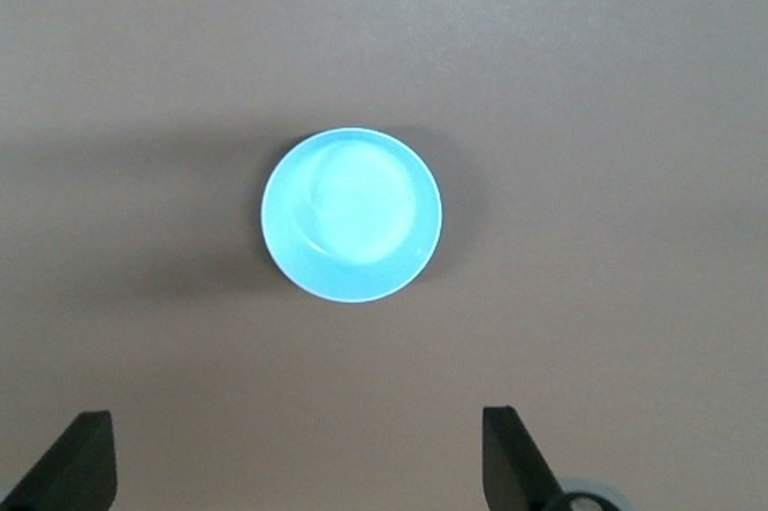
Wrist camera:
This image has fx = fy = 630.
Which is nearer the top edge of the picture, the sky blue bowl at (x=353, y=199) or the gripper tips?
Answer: The sky blue bowl at (x=353, y=199)
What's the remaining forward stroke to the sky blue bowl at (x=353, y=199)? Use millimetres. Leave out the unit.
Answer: 292
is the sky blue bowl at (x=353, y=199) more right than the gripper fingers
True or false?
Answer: True
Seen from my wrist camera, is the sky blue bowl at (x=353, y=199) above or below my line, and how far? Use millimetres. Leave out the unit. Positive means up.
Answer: 21
